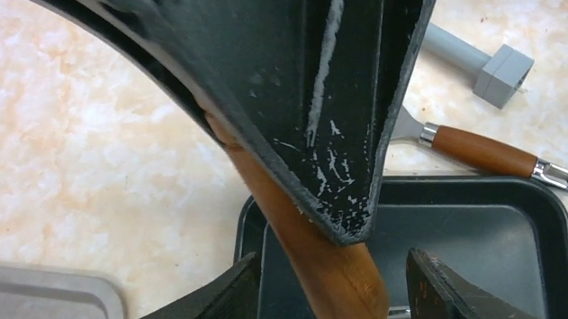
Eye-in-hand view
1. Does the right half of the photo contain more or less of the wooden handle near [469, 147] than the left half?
more
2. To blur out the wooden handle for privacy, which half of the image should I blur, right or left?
right
